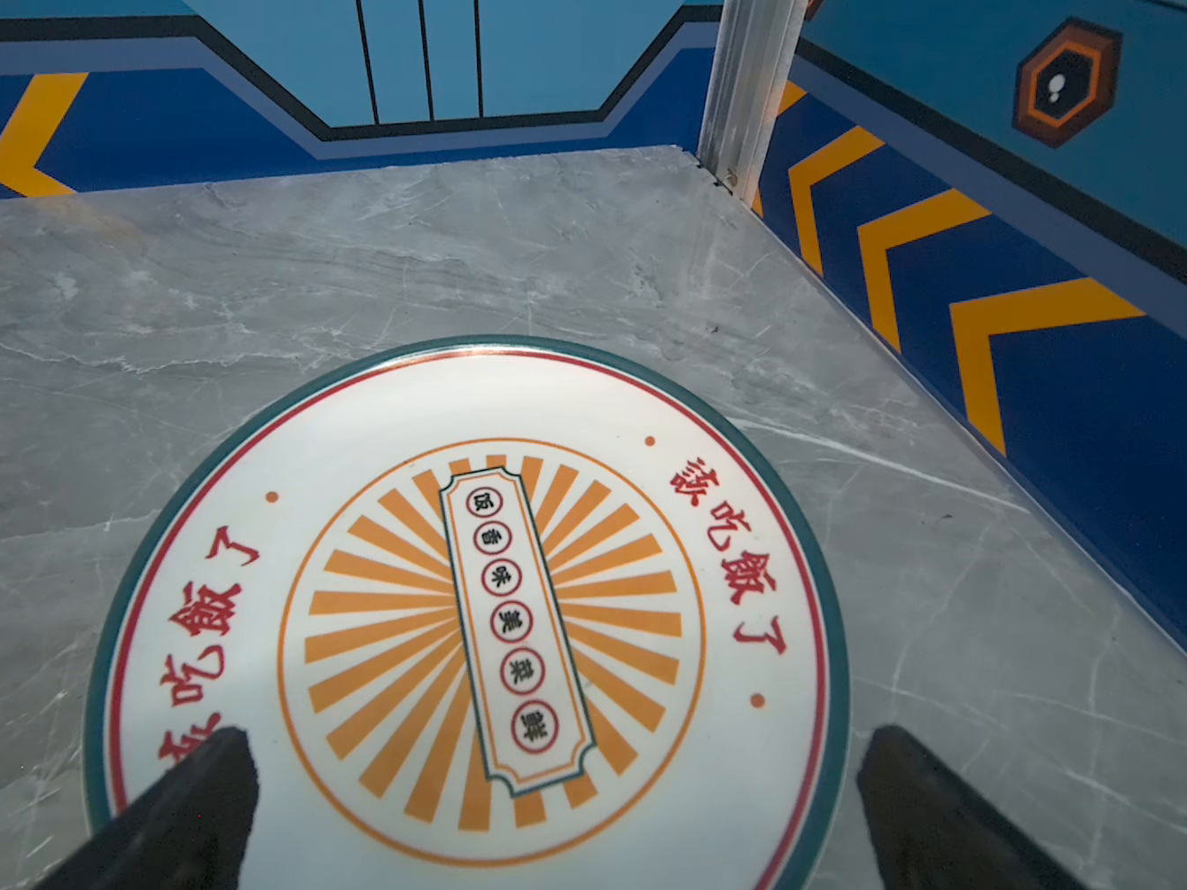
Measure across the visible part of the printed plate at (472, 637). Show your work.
Physical size: about 17.5 cm
Opposite edges: (99, 649), (843, 649)
Size in the image = 843 - 99 = 744 px
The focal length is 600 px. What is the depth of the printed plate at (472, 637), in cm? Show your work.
Depth = focal length * physical size / size in the image = 600 * 17.5 / 744 = 14.1 cm
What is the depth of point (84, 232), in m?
0.33
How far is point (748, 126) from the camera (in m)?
0.45
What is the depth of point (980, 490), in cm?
23.9
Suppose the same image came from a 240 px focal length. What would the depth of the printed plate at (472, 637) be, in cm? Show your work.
Depth = focal length * physical size / size in the image = 240 * 17.5 / 744 = 5.6 cm
